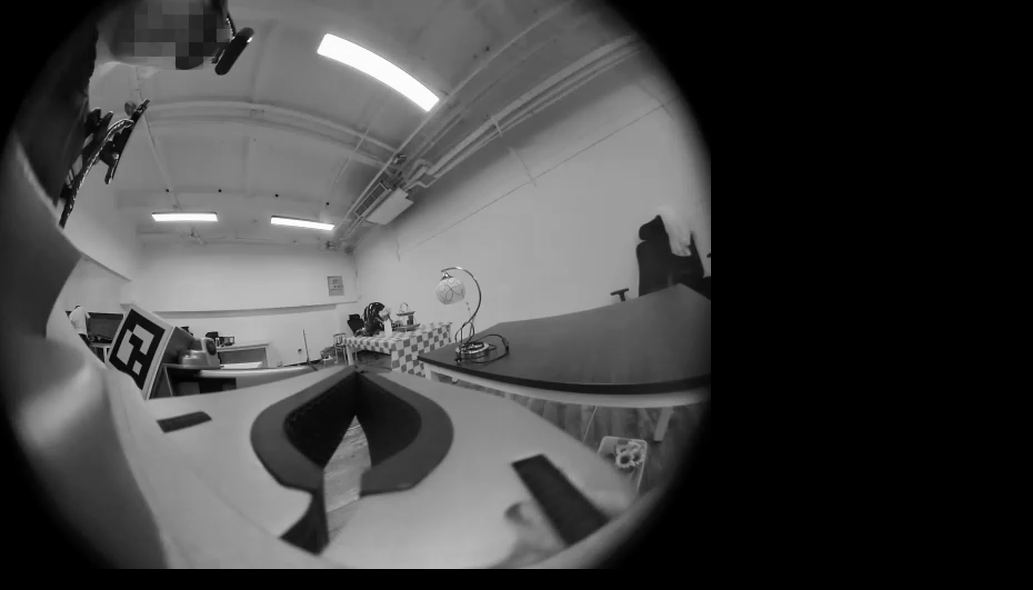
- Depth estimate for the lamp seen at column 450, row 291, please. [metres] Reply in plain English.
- Close to 0.65 m.
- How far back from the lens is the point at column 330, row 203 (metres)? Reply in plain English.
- Its depth is about 3.27 m.
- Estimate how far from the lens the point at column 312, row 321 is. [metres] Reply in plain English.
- The camera is 3.91 m from the point at column 312, row 321.
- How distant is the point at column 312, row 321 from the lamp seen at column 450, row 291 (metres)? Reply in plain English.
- My estimate is 3.68 m.
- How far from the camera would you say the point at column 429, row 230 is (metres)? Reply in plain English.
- Approximately 2.67 m.
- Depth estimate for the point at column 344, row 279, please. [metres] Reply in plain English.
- About 4.55 m from the camera.
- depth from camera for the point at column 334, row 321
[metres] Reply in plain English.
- Roughly 4.19 m from the viewpoint.
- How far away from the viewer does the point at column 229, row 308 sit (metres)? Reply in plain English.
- Its depth is about 3.00 m.
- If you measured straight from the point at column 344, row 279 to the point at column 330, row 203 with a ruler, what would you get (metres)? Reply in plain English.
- Somewhere around 2.02 m.
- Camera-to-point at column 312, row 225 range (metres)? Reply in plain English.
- The camera is 2.90 m from the point at column 312, row 225.
